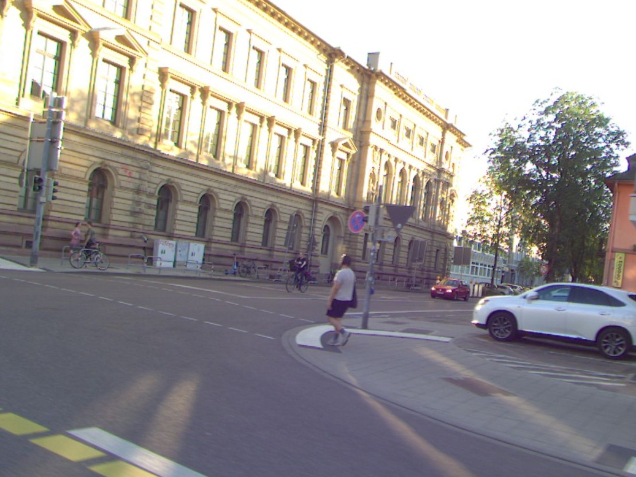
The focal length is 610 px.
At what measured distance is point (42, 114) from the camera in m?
24.7

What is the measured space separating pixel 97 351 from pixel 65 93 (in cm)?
2242

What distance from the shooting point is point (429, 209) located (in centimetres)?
6138

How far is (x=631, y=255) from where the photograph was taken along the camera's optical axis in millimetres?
34929

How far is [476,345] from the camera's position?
13.8 metres

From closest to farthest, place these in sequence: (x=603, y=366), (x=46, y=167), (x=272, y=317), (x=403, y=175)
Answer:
(x=603, y=366)
(x=272, y=317)
(x=46, y=167)
(x=403, y=175)

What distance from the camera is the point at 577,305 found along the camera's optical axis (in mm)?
14269

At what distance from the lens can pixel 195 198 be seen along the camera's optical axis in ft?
116

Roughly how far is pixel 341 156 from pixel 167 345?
127ft

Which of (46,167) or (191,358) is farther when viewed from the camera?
(46,167)

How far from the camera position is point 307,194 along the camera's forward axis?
4431 cm

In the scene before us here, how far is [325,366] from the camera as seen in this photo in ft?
31.5

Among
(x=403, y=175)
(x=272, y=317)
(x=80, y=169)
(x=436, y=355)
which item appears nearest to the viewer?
(x=436, y=355)

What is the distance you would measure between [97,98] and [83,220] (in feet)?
18.0

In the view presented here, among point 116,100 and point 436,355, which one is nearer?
point 436,355

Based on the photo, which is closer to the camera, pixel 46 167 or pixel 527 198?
pixel 46 167

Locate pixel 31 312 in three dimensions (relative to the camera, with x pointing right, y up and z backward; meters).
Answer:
(-5.12, -1.31, -11.43)

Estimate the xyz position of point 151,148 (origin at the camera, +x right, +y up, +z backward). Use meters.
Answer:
(-8.49, 4.42, -32.55)

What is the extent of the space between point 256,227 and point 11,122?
1659cm

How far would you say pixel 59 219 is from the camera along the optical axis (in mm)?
28194

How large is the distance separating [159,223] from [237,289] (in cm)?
985

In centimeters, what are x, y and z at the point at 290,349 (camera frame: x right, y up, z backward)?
(-50, -200, -1134)

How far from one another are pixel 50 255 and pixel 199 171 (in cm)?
1010
